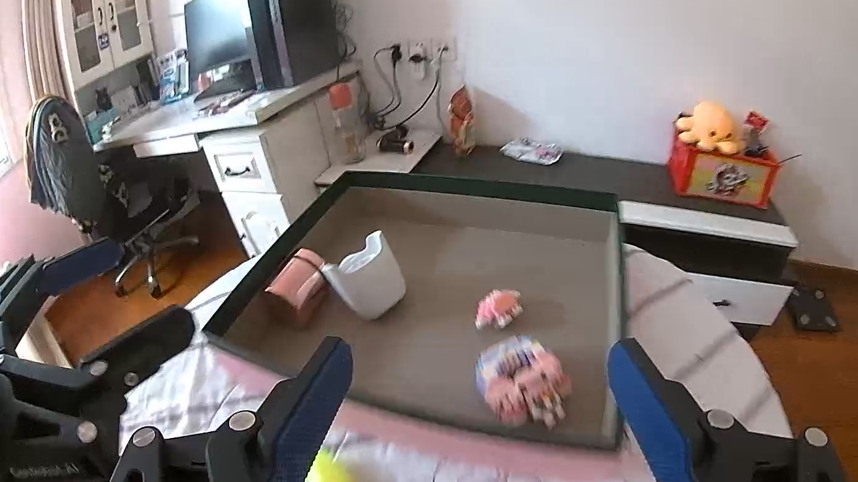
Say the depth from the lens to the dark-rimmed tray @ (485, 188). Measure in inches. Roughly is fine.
14 in
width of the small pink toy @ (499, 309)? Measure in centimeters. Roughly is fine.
3 cm
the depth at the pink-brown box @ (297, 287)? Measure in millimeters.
274 mm
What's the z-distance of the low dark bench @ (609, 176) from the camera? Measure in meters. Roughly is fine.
1.11 m
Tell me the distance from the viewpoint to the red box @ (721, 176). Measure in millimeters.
941 mm
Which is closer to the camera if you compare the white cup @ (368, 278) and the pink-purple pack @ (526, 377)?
the pink-purple pack
